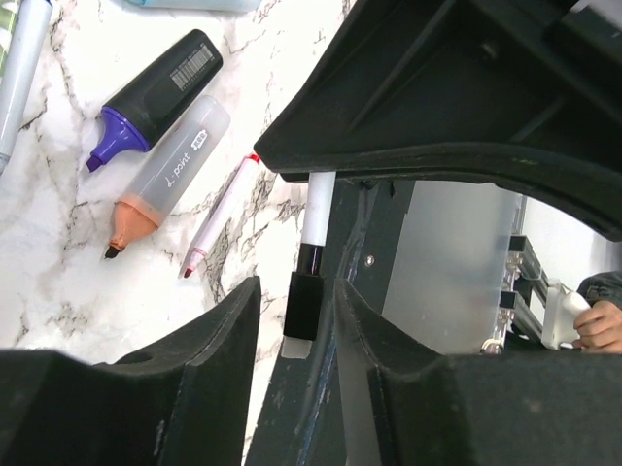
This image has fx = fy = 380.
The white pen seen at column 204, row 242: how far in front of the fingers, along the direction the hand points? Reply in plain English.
5.7 centimeters in the pointing direction.

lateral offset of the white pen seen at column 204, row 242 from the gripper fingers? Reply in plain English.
Roughly 5.6 centimeters to the left.

